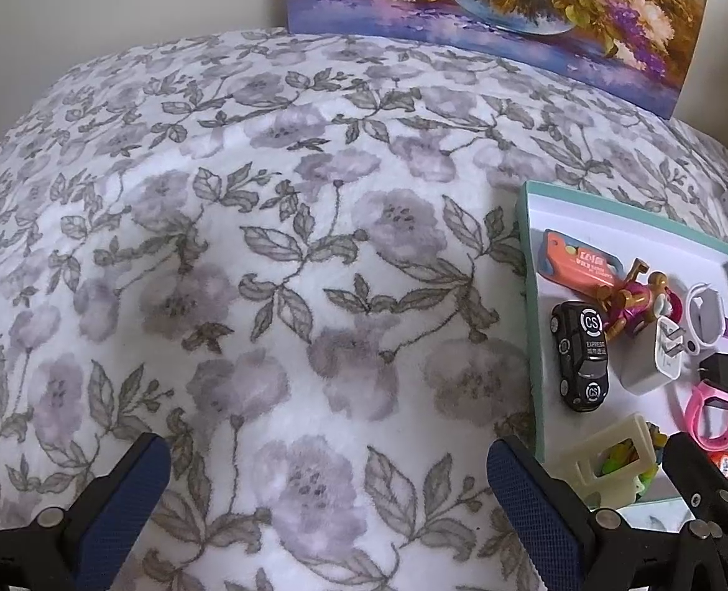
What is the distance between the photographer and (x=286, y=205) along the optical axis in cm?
29.1

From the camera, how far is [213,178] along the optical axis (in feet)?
1.003

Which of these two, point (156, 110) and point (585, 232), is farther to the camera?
point (156, 110)

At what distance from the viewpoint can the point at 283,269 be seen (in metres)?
0.262

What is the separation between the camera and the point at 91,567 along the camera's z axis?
0.048 m

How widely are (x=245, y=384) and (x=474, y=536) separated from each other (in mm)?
166

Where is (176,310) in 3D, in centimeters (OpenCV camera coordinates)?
(-13.1, 0.9, 24.5)

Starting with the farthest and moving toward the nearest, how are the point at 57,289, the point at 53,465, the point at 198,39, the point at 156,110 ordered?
1. the point at 198,39
2. the point at 156,110
3. the point at 57,289
4. the point at 53,465

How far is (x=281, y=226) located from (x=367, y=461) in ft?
0.585

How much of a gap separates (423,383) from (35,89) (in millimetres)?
1004

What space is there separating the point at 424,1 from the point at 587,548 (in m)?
0.554

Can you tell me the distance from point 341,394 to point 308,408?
0.071 ft

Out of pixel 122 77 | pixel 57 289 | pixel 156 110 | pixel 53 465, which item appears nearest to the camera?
pixel 53 465

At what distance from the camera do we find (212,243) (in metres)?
0.273

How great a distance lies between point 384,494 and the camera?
7.57 inches

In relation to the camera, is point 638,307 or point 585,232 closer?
point 638,307

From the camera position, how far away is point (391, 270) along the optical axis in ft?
0.863

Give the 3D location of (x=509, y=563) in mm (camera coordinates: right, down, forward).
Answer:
(90, 153, 171)

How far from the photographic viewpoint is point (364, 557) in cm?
17.5

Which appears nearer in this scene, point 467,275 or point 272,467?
point 272,467

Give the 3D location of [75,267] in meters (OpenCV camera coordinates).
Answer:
(-0.248, -0.029, 0.262)

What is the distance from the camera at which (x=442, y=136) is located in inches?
12.92

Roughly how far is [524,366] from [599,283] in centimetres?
8.4
